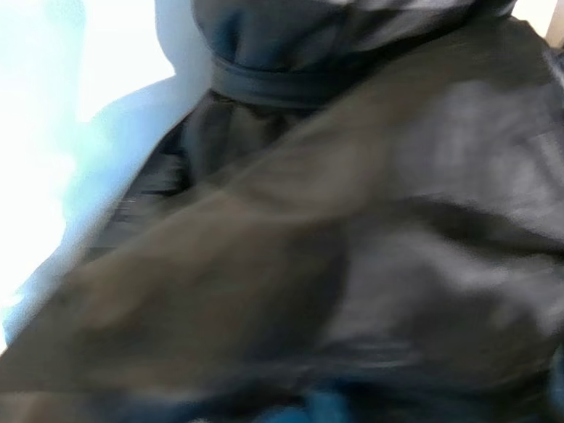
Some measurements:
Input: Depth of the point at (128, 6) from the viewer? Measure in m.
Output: Around 0.110 meters.
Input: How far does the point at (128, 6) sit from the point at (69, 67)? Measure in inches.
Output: Around 0.8 inches.
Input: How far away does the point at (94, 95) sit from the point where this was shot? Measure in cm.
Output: Around 11.8 centimeters.
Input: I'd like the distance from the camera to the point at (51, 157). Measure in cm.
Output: Around 12.1 centimeters.
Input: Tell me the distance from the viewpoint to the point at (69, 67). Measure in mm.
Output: Around 111 millimeters.
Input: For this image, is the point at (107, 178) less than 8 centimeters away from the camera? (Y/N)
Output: N.
